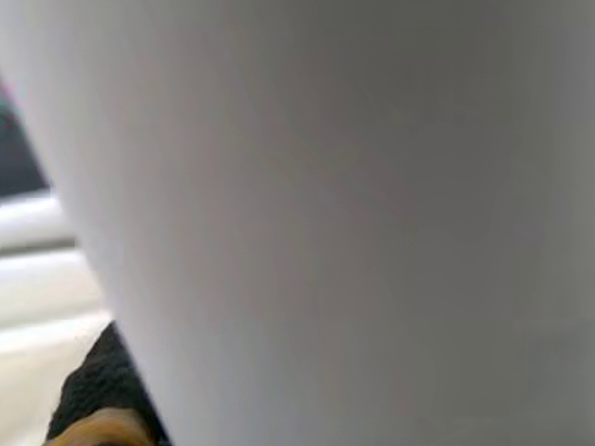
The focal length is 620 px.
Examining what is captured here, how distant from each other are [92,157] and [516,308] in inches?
1.58

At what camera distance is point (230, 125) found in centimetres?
4.9

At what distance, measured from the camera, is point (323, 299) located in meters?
0.055

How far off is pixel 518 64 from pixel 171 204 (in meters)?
0.031

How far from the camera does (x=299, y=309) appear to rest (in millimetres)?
56

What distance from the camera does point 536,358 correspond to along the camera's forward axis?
5.8 cm

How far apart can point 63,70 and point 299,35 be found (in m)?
0.020

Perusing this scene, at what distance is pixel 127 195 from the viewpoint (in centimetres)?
5.5

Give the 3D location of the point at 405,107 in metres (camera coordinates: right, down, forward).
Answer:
(0.008, -0.009, 0.047)

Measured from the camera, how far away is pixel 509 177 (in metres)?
0.050

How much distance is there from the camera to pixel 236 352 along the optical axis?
6.0cm

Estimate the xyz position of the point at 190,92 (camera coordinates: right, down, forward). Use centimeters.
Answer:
(-0.8, -1.0, 4.8)

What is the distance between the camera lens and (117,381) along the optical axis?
0.226 feet

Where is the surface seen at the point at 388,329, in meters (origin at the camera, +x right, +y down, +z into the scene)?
(0.008, 0.010, 0.057)

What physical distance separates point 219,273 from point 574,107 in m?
0.033

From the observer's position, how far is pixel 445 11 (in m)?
0.044
